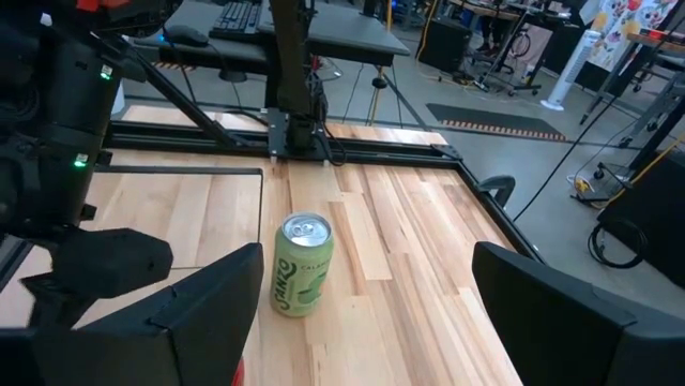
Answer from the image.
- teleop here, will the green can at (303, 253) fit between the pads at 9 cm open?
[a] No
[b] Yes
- b
